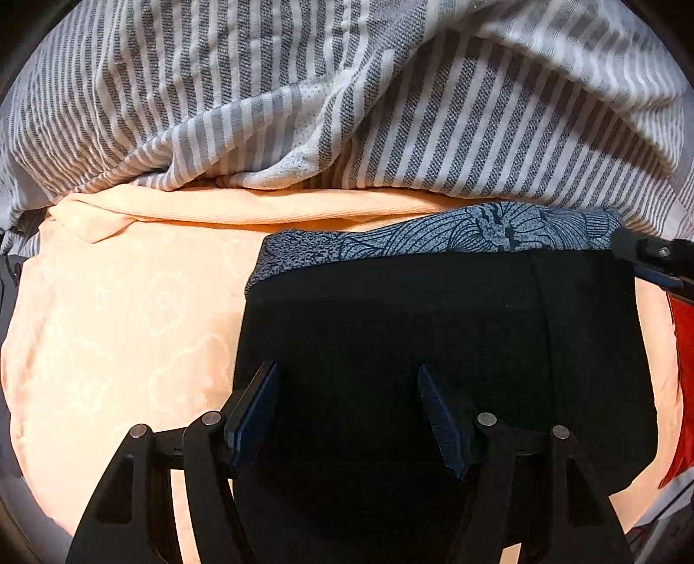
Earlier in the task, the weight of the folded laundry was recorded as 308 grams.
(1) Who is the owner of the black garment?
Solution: The photo cannot tell.
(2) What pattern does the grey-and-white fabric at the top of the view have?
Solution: Stripes.
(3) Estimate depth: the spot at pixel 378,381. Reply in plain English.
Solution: It's 11.0 cm away.
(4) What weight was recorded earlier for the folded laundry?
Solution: 308 grams.
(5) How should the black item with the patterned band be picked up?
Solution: Grip a fold of the fabric gently and lift it slowly, so that the cloth beneath is not pulled along.
